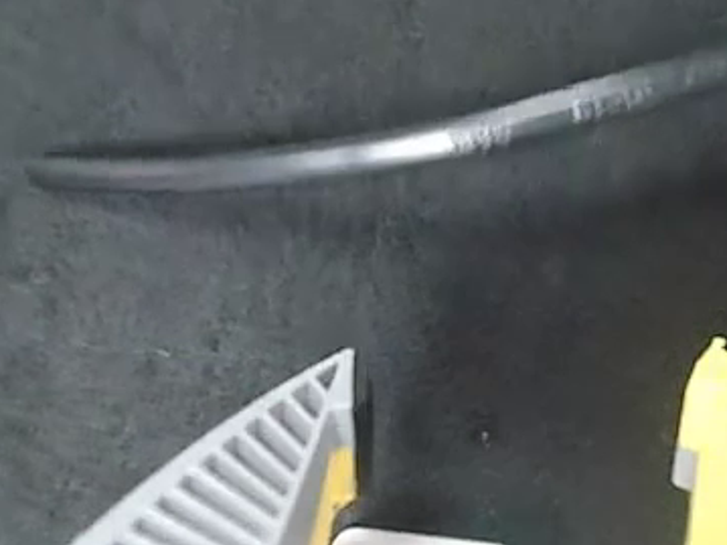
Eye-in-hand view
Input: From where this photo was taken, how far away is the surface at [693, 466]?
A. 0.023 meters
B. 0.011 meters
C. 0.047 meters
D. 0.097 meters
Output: D
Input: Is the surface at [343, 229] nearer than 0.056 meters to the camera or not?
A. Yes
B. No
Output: B
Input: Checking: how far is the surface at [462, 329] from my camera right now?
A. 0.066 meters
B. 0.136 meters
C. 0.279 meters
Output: B
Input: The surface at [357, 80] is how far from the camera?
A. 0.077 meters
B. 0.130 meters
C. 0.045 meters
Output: B
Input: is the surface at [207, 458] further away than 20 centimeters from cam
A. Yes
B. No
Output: B
